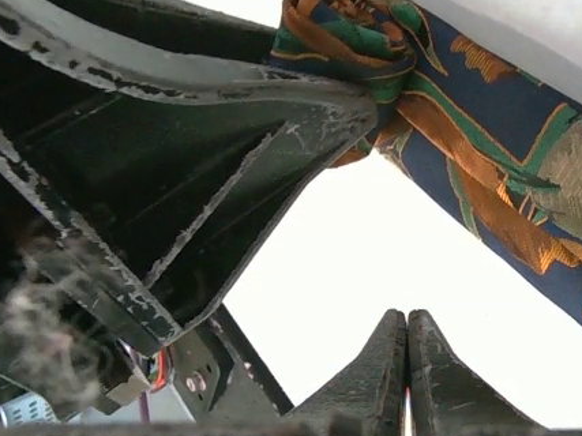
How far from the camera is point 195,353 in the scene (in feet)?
1.28

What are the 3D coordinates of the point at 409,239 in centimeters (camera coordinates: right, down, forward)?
(4.3, 0.8, 21.0)

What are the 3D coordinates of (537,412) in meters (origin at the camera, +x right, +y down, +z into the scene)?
(0.082, 0.065, 0.181)

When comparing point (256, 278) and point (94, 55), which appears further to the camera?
point (256, 278)

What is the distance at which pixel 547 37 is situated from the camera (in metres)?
0.14

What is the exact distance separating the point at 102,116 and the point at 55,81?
1.2cm

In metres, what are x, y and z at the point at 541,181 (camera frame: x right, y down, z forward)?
(0.065, -0.010, 0.143)

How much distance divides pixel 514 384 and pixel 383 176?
0.09m

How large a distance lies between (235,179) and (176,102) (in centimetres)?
3.1

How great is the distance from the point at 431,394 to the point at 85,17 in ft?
0.34

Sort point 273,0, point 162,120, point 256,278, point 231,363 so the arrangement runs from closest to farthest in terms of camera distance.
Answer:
point 162,120 → point 273,0 → point 256,278 → point 231,363

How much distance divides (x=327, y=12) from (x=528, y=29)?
53 millimetres

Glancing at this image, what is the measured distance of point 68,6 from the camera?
0.431 ft

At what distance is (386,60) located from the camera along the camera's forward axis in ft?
0.53

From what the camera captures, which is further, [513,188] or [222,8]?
[222,8]

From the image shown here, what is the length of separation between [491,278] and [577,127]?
64 mm

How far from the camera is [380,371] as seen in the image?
97 millimetres

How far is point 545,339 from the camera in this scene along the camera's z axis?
0.17 meters

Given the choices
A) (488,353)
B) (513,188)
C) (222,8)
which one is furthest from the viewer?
(222,8)

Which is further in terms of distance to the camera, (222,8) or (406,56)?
(222,8)

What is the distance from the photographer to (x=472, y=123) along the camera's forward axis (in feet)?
0.52

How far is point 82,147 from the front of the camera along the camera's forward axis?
0.371 feet

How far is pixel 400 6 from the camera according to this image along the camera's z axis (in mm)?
168
